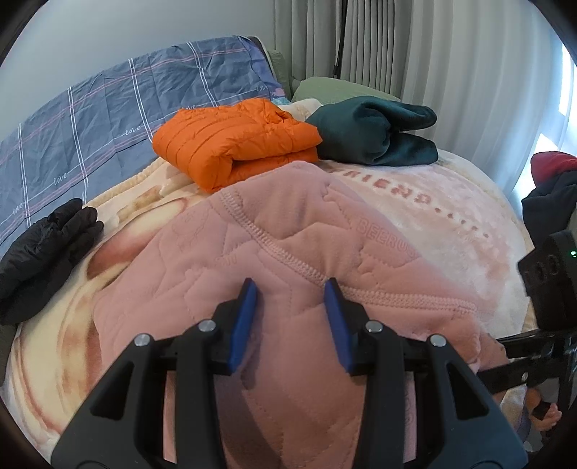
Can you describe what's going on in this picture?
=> Several folded or bundled pieces of fabric in different colours lie on a bed with a patterned cover. A large pinkish piece fills the foreground, with blue gripper fingers in front of it and part of a hand at the right edge. Pale curtains hang in the background.
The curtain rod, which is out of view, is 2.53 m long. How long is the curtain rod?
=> 2.53 m
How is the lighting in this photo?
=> Bright, with daylight from the right
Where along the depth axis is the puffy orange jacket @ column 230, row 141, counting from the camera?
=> 0.285 m
